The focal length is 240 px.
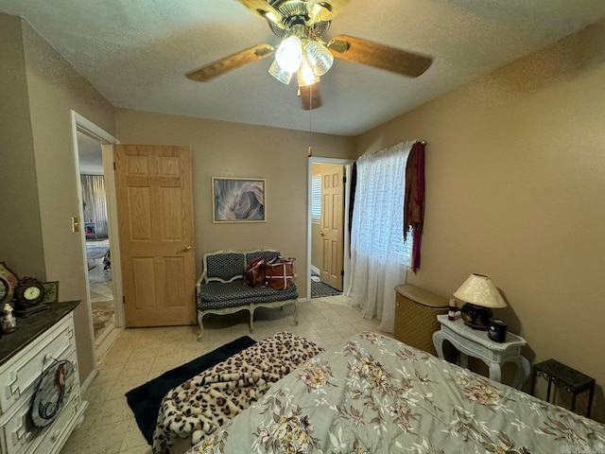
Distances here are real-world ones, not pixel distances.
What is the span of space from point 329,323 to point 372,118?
258 cm

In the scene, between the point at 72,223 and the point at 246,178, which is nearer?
the point at 72,223

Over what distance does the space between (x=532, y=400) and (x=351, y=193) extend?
293 cm

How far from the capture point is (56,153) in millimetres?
1662

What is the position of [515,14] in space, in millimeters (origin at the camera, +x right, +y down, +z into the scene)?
(1160, -1154, 1320)

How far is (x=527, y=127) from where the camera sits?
1.67m

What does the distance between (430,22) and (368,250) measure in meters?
2.44

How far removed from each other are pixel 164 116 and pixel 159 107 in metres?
0.20

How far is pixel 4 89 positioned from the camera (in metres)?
1.38

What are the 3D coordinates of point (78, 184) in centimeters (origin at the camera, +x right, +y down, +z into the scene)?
(-183, -35, 199)

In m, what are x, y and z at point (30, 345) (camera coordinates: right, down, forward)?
(-1.29, 0.56, 1.15)

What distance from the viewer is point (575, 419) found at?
37.6 inches

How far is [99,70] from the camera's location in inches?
75.7

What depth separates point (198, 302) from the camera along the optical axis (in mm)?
2674

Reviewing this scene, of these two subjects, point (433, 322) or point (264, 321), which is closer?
point (433, 322)

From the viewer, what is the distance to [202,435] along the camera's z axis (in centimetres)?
94

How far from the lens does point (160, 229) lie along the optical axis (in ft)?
9.18

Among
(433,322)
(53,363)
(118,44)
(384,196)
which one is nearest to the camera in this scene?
(53,363)

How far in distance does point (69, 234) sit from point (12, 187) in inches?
18.2

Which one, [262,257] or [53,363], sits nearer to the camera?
[53,363]

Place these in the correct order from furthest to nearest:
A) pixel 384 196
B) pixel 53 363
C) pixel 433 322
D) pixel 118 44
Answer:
pixel 384 196, pixel 433 322, pixel 118 44, pixel 53 363

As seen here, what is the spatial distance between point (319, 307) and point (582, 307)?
2.60 m

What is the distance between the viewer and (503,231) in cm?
183
